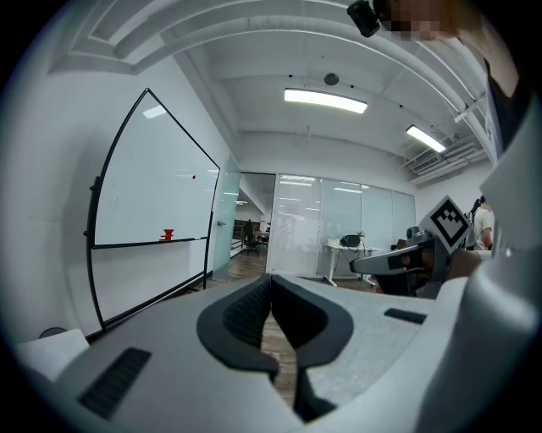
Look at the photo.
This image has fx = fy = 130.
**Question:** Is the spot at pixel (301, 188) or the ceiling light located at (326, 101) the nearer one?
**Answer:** the ceiling light located at (326, 101)

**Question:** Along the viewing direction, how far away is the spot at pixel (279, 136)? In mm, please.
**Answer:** roughly 2999 mm

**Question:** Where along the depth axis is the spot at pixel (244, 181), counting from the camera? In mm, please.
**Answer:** roughly 3847 mm

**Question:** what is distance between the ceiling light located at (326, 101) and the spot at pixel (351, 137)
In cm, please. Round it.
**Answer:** roughly 170 cm

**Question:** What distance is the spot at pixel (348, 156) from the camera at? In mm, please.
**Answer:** roughly 2879 mm

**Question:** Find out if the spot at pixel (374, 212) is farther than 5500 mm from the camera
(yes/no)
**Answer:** no

